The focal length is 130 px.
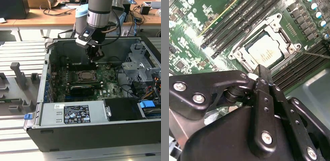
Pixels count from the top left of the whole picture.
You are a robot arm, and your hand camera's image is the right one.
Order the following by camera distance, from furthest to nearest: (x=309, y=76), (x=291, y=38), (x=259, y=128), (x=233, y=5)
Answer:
(x=309, y=76) → (x=291, y=38) → (x=233, y=5) → (x=259, y=128)

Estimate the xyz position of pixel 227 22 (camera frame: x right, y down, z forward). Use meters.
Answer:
(-0.032, -0.085, 0.194)

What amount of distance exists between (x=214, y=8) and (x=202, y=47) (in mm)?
59

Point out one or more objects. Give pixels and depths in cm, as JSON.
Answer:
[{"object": "cpu", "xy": [266, 53], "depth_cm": 21.0}]

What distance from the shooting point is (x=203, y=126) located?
0.071 meters

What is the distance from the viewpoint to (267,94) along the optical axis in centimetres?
10.3

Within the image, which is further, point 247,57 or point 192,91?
point 247,57

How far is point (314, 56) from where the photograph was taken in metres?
0.218

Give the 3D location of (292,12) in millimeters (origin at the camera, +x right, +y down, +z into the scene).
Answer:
(63, -99, 190)

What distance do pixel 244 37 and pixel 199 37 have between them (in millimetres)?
70

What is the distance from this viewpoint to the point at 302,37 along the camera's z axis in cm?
20.7

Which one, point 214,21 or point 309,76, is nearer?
point 214,21

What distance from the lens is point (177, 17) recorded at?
19.5 cm

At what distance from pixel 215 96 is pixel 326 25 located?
0.201 m

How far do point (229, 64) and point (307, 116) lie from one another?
0.155 m

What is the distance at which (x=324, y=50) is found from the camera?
0.213 m

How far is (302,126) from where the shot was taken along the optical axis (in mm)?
85

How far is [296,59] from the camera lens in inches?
8.76
